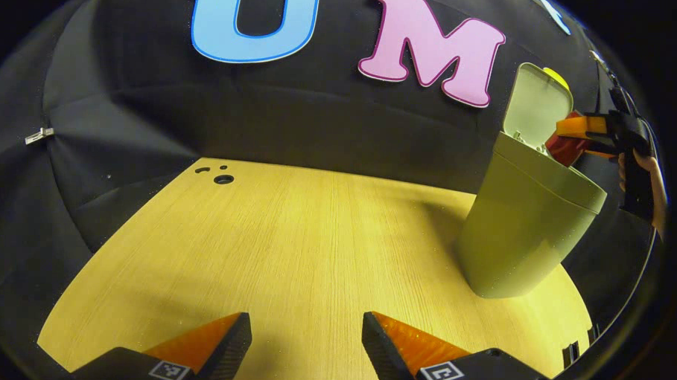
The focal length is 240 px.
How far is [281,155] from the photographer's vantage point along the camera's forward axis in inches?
25.61

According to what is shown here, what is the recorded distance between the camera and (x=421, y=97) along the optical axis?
0.53m

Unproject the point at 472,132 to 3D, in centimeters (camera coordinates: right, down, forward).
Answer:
(37.1, -18.5, 56.6)

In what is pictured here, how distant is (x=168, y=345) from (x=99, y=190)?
2.428ft

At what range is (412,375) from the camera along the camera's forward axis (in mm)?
69

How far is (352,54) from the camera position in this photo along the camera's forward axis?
18.45 inches

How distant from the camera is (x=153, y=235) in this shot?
1.148 feet

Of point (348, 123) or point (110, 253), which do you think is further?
point (348, 123)

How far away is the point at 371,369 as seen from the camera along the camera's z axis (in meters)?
0.21

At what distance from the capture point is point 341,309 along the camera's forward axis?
302 millimetres

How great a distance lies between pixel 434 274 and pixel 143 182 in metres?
0.83

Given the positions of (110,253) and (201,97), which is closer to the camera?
(110,253)

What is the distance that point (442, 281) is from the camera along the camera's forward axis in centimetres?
38.0

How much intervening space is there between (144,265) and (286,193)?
0.38 m

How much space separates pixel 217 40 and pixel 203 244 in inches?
20.75

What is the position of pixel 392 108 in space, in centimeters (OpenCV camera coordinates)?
(13.8, -23.2, 55.6)

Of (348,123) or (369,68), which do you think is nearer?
(369,68)
